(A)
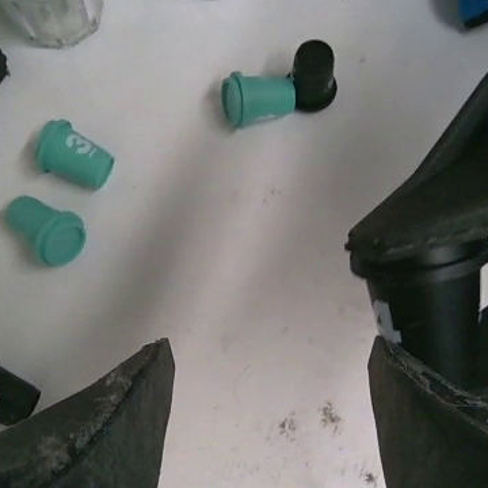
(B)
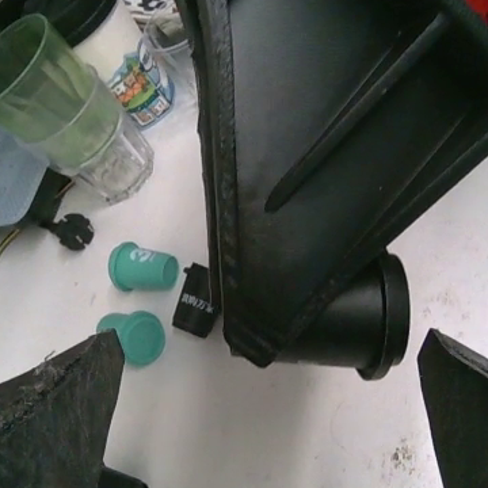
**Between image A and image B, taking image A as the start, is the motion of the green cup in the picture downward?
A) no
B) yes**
B)

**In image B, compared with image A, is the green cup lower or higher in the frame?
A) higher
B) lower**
B)

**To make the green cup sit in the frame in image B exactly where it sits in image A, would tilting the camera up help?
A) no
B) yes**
A)

